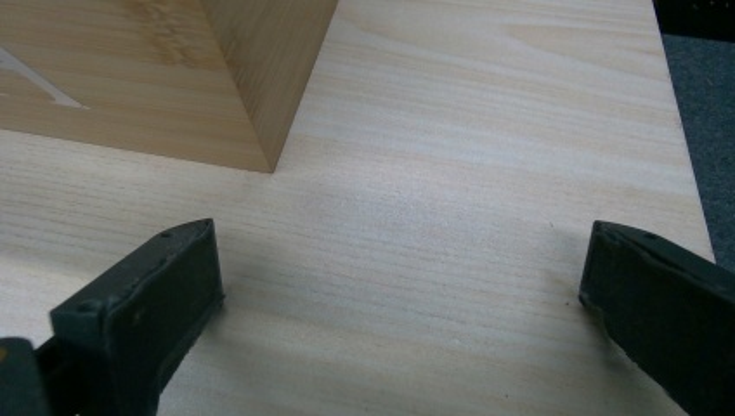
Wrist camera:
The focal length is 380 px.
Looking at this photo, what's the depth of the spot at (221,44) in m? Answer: About 0.068 metres
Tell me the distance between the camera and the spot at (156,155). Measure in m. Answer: About 0.114 metres
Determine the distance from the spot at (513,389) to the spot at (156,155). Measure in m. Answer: About 0.117 metres
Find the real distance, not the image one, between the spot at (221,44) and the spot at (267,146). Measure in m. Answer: About 0.036 metres
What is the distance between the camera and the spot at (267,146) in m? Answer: About 0.102 metres
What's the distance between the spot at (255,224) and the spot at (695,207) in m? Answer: About 0.124 metres
